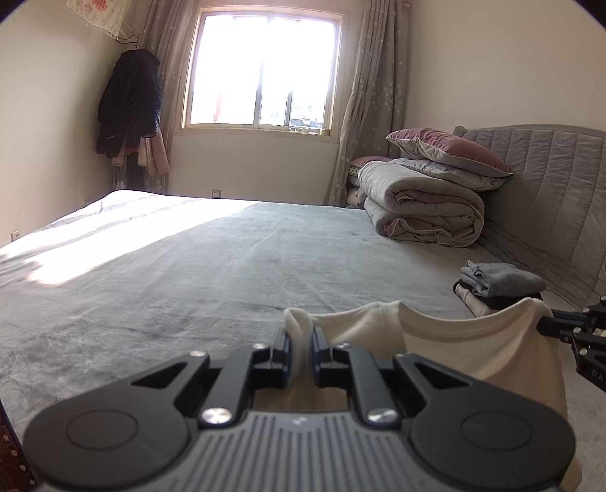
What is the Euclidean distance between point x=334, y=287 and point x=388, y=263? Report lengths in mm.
264
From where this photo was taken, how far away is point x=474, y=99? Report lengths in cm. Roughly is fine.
130
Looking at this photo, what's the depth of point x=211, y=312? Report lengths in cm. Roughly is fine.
49
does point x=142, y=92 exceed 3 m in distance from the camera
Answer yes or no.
no
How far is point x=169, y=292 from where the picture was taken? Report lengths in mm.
536
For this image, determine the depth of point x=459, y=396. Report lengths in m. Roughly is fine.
0.06
